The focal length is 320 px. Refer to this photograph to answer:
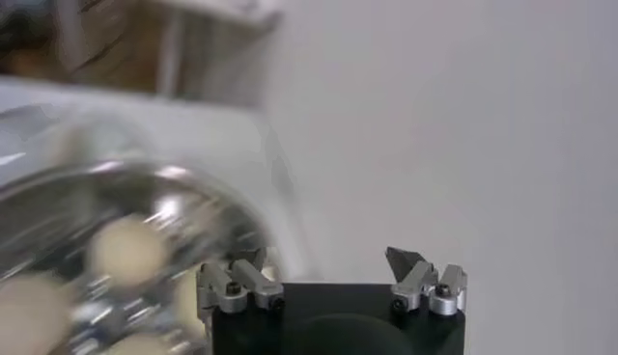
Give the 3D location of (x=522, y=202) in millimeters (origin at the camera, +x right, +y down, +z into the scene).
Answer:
(197, 20, 298)

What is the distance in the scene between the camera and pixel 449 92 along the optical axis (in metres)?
0.370

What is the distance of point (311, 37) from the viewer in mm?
657

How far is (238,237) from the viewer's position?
1.273 feet

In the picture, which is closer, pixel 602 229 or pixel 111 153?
pixel 602 229

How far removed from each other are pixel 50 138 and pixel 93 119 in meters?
0.089

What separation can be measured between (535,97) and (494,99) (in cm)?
3.9

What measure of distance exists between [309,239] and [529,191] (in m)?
0.423

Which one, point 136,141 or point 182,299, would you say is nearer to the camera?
point 182,299

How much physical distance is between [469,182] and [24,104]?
2.541ft

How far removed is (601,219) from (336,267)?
388 mm

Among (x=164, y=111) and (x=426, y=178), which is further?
(x=164, y=111)

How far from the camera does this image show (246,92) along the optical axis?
96.6 centimetres

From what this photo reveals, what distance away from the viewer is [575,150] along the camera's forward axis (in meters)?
0.263

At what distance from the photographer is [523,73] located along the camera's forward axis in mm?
300

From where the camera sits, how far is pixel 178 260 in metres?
0.376

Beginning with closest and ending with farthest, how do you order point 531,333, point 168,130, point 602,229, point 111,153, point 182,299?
point 602,229
point 531,333
point 182,299
point 111,153
point 168,130

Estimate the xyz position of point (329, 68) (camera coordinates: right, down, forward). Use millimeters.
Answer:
(32, -210, 594)

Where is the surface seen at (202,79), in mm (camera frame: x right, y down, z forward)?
(-502, -463, 1452)

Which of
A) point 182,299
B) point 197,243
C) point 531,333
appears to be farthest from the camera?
point 197,243

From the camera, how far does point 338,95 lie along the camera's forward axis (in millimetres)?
567

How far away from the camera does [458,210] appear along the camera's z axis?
0.359 m

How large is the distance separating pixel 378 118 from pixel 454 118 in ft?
0.433
